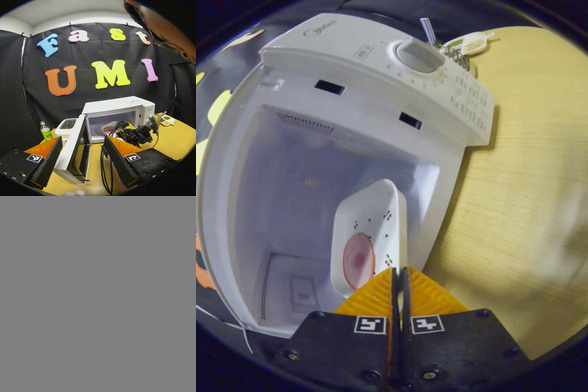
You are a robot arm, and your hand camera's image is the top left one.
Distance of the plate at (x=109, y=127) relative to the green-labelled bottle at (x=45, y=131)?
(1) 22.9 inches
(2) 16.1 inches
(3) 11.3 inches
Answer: (2) 16.1 inches
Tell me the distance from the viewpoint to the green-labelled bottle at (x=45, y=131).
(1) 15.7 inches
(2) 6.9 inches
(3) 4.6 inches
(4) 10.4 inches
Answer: (1) 15.7 inches
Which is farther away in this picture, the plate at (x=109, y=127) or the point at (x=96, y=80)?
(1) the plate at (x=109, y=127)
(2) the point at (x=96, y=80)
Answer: (2) the point at (x=96, y=80)
